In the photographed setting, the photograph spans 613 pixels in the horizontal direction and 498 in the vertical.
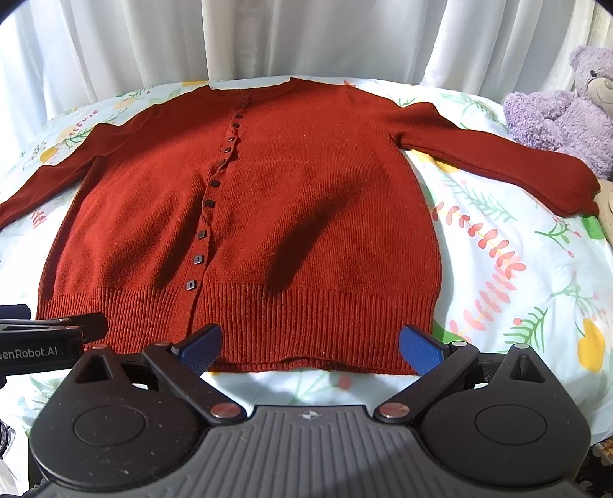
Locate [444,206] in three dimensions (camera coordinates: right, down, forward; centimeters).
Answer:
(14.9, -6.2, 29.7)

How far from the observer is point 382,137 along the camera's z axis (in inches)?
14.38

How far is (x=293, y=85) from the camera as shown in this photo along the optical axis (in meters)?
0.492

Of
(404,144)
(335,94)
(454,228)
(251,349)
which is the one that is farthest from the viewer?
(335,94)

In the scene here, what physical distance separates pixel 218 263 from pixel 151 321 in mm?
87

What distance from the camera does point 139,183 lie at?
335 millimetres

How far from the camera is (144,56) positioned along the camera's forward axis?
47.5cm

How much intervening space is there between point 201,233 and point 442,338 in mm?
255

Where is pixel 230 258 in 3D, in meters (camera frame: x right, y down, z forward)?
(-0.077, -0.002, 0.265)

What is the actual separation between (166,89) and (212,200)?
506 mm

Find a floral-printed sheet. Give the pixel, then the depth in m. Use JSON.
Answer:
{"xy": [517, 276], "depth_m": 0.243}

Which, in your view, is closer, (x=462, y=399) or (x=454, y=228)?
(x=462, y=399)

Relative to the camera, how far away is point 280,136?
1.259ft

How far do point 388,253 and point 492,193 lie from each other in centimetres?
17.9

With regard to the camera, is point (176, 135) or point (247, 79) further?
point (247, 79)

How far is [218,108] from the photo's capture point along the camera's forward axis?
1.480 feet

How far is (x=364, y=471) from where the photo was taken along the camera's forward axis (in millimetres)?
41

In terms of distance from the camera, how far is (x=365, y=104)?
423 mm
